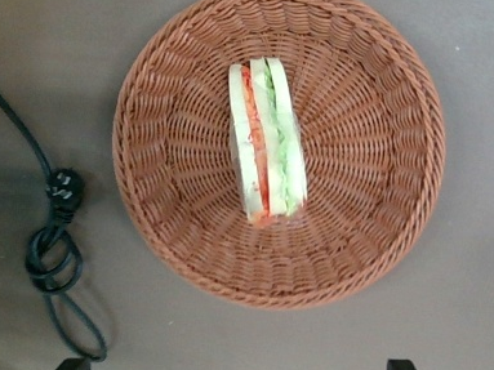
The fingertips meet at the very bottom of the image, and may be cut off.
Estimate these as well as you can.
- Find the distance between the reddish-brown wicker basket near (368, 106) and the camera. In cm, please. Just the number.
= 46.1
- How far must the end effector move forward until its tips are level with the sandwich? In cm, please. Just the number.
= 25.7
- In gripper terms, how much left/right and up/down until the tool tip points at the reddish-brown wicker basket? In cm, please. Just the number. Positive means left and down.
= -9.5, -9.4
